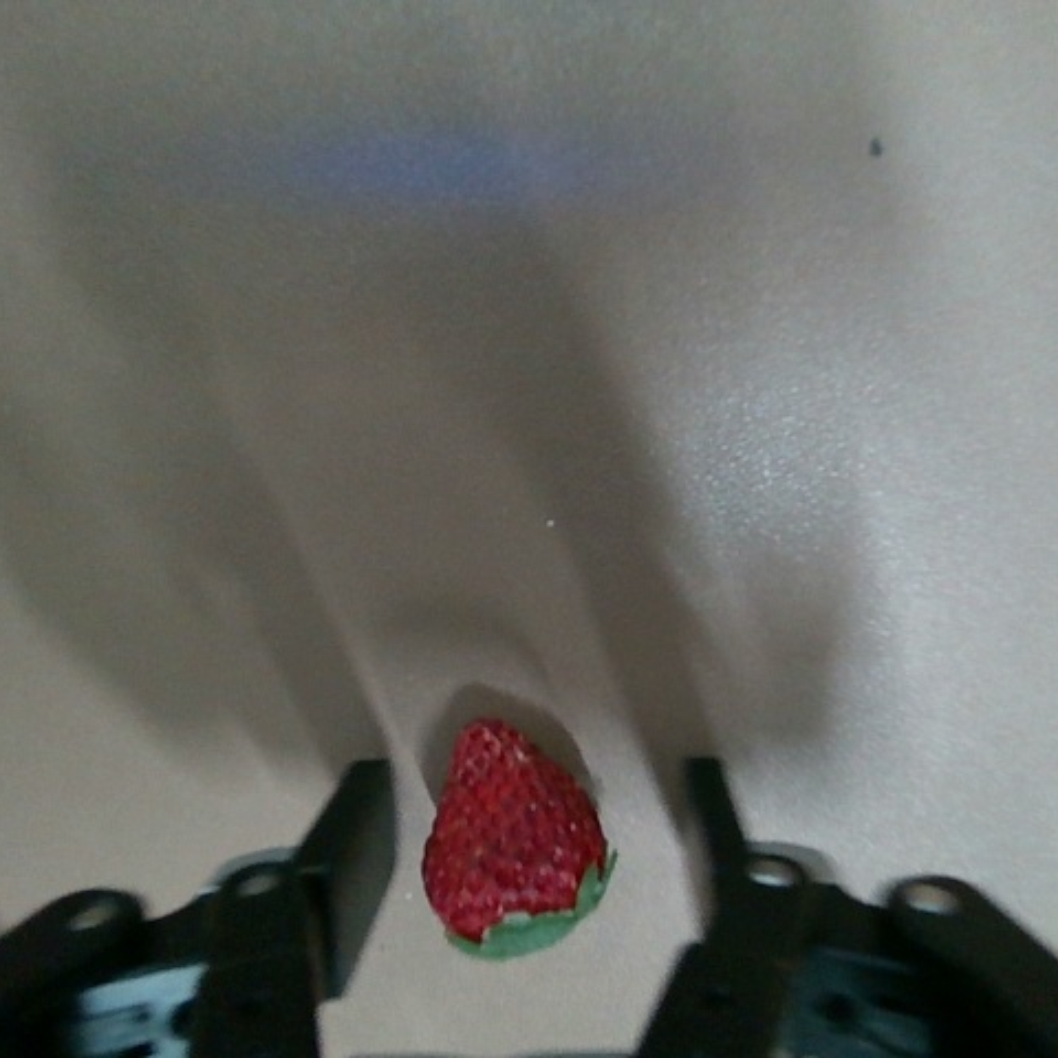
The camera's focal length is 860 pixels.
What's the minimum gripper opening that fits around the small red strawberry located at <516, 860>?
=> around 2.9 centimeters
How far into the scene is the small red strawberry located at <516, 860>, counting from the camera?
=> around 13.2 centimeters
